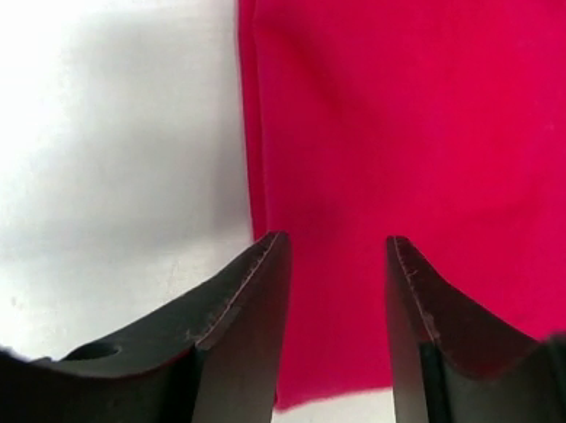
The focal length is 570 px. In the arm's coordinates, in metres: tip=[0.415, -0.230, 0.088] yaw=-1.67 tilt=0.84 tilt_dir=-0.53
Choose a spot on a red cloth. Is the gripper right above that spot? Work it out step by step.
Red cloth: pixel (501, 18)
Spot straight below the gripper: (272, 207)
Error right in the picture ≈ 0.089 m
Error up in the picture ≈ 0.069 m
Picture right, in the arm's axes = (cos(yaw), sin(yaw)) = (cos(-1.67), sin(-1.67)) = (-0.099, -0.995)
Picture up, in the arm's axes = (-sin(yaw), cos(yaw)) = (0.995, -0.099)
Move = error right × picture right + error up × picture up = 0.089 × (-0.099, -0.995) + 0.069 × (0.995, -0.099) = (0.060, -0.095) m
Goal = tip + move = (0.415, -0.230) + (0.060, -0.095) = (0.475, -0.325) m
Length of the move = √(0.060² + (-0.095)²) = 0.112 m
Lined up (within 0.02 m)? 0.112 ≥ 0.02, so no
